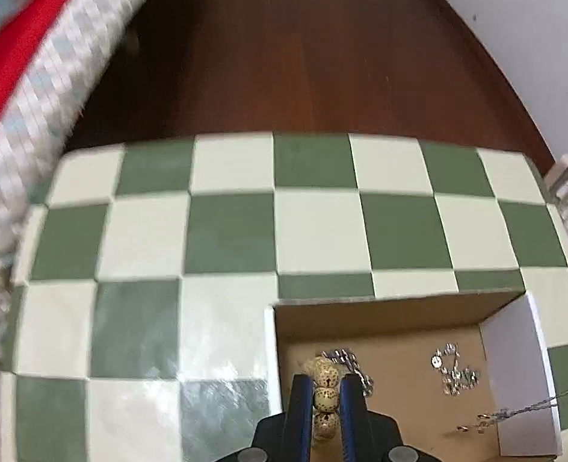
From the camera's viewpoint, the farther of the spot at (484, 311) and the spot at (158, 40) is the spot at (158, 40).
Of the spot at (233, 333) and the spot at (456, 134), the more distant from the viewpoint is the spot at (456, 134).
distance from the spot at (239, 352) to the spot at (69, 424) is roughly 14.7cm
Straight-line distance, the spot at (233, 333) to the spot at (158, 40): 133.8cm.
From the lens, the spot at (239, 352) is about 25.1cm away.
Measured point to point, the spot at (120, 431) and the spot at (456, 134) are 113.6cm apart.
